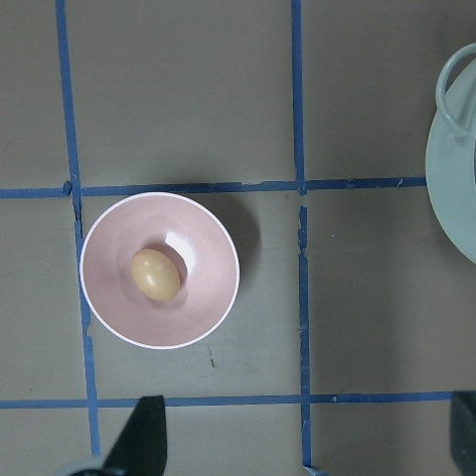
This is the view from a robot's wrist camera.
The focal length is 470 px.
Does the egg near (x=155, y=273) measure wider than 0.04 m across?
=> Yep.
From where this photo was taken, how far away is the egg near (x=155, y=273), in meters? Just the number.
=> 0.476
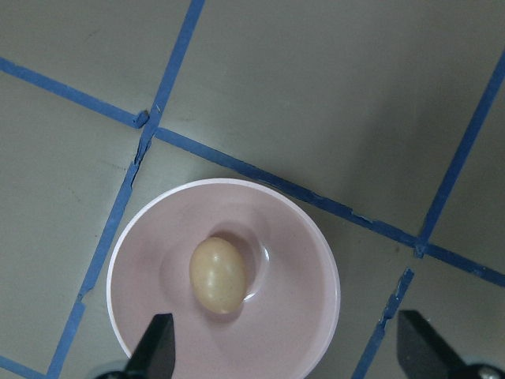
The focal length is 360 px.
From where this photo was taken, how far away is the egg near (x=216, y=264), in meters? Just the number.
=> 0.270
